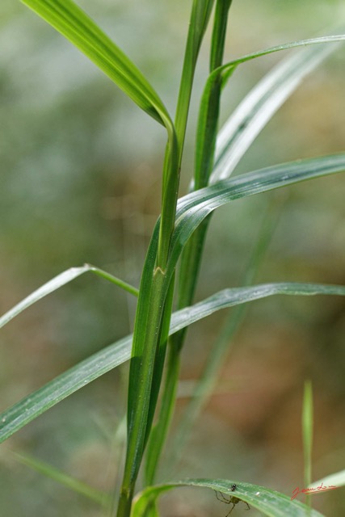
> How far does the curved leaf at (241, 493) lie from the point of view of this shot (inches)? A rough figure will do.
11 inches.
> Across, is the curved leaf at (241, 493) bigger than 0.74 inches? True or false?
False.
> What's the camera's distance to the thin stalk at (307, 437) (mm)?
287 millimeters.
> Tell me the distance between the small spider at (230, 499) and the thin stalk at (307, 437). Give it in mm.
50 millimeters.
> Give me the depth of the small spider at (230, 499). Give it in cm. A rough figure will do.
32 centimeters.
